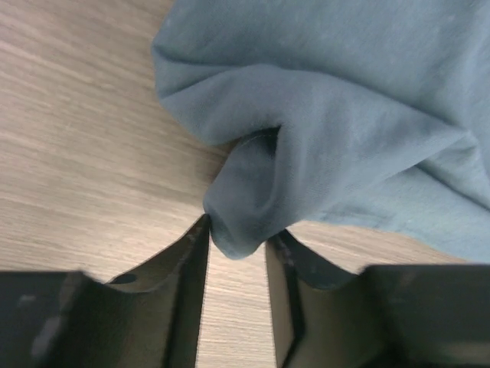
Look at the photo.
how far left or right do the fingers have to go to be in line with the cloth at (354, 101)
right: 5.2 cm
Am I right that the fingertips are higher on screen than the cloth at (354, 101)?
no
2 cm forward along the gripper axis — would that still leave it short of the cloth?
yes
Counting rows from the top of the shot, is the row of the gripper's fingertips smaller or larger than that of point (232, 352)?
smaller
